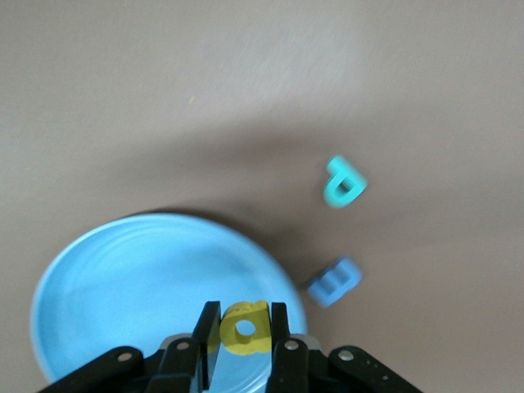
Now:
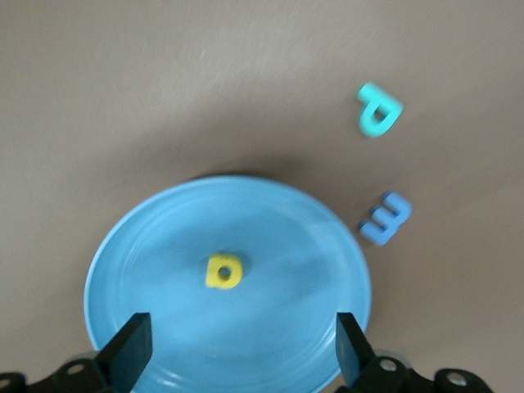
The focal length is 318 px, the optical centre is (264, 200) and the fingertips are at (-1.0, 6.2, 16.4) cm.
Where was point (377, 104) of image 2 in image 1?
[343, 178]
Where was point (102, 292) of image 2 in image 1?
[54, 311]
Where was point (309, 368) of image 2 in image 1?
out of view
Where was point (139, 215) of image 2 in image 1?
[103, 234]
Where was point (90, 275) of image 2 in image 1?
[43, 283]
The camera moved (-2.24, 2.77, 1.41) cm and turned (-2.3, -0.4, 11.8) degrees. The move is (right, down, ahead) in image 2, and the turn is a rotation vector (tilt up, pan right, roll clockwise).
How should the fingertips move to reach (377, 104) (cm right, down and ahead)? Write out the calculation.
Match in image 1: (343, 178)
Lens distortion: small
With the camera's turn undone = (343, 178) rotated by (2.3, 0.4, -11.8) degrees = (338, 149)
Parallax in y = 149 - 104 = 45 px
Pixels from centre = 149 - 200 = -51 px
Depth = (focal length * move down - pixels from centre * move ahead) / parallax = (318 * 2.77 - (-51) * 1.41) / 45 = (880.86 - (-71.91)) / 45 = 952.77 / 45 = 21.2 cm
Right of the camera = (x - centre x) * depth / focal length = (377 - 264) * 21.2 / 318 = 7.5 cm
Down from the camera = (y - centre y) * depth / focal length = (104 - 200) * 21.2 / 318 = -6.4 cm
From the fingertips = (right, down, depth) - fingertips = (7.5, -6.4, 21.2) - (-1.0, 6.2, 16.4) = (8.5, -12.6, 4.8) cm
If I closed now, would that point be between the fingertips? no
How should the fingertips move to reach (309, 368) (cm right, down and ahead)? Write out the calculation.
Match in image 1: out of view, so can't triangulate
Estimated depth: about 25.1 cm
Right of the camera = (x - centre x) * depth / focal length = (309 - 264) * 25.1 / 318 = 3.6 cm
Down from the camera = (y - centre y) * depth / focal length = (368 - 200) * 25.1 / 318 = 13.3 cm
From the fingertips = (right, down, depth) - fingertips = (3.6, 13.3, 25.1) - (-1.0, 6.2, 16.4) = (4.6, 7.1, 8.7) cm
If I closed now, would that point be between the fingertips? no
